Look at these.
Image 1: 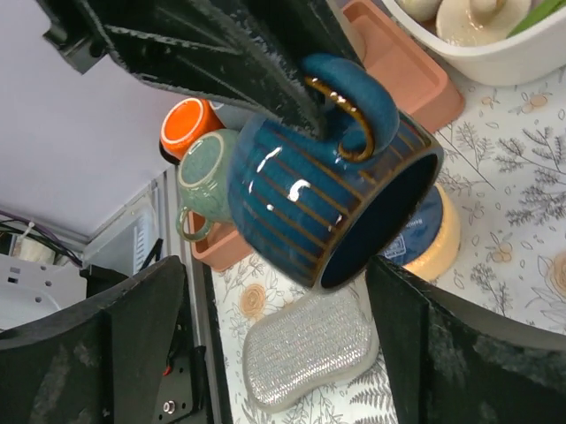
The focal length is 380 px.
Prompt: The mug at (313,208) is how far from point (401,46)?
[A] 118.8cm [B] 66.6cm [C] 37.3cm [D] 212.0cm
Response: [C] 37.3cm

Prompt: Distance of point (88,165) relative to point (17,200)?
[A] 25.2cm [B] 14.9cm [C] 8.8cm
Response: [B] 14.9cm

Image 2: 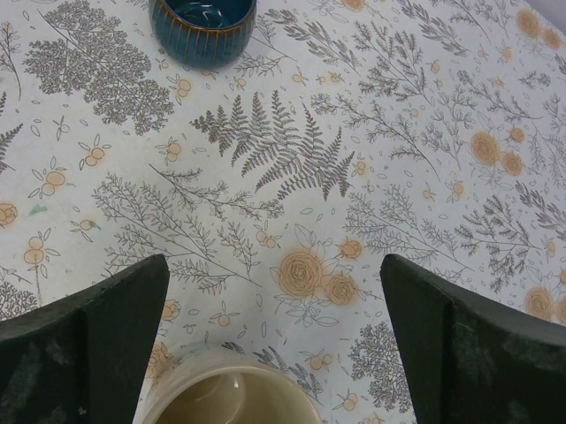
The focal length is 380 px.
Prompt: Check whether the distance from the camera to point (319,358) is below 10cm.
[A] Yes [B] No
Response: [B] No

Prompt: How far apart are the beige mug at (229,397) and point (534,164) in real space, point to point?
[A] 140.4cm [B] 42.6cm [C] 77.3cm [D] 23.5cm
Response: [B] 42.6cm

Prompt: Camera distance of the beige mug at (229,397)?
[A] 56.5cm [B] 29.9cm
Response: [B] 29.9cm

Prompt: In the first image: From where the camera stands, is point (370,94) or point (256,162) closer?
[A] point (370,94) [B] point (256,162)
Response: [A] point (370,94)

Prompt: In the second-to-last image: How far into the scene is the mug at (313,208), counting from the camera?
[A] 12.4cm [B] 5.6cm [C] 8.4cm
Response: [A] 12.4cm

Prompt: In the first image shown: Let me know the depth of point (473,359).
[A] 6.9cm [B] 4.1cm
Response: [A] 6.9cm

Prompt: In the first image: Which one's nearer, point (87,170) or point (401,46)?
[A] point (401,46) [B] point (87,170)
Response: [A] point (401,46)

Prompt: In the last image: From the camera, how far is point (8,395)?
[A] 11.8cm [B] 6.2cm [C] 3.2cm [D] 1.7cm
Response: [B] 6.2cm

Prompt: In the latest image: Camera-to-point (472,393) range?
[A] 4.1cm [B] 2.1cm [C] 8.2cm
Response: [C] 8.2cm

